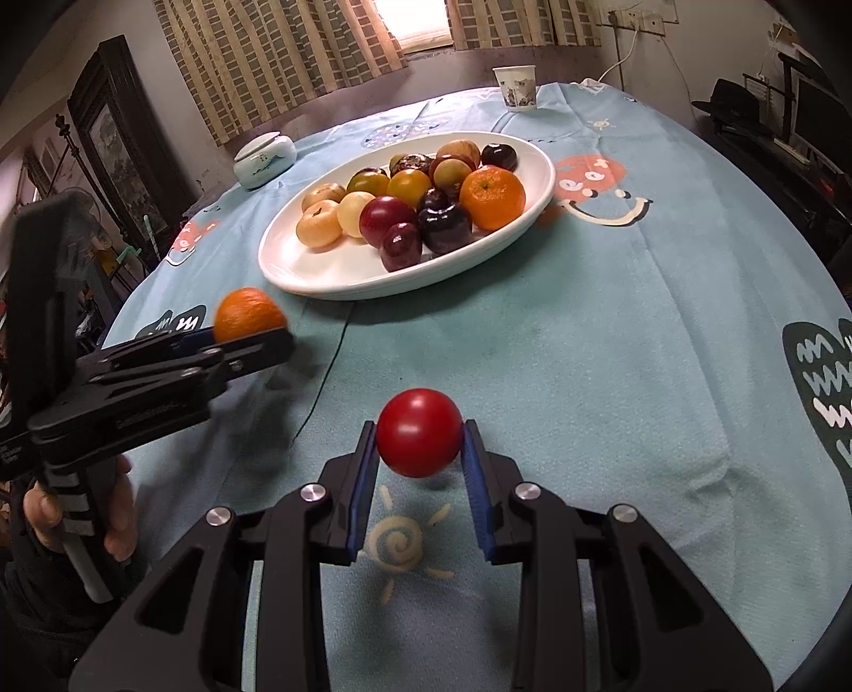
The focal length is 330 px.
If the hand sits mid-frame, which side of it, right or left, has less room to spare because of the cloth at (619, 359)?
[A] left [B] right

B

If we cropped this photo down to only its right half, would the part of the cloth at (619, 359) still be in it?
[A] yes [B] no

A

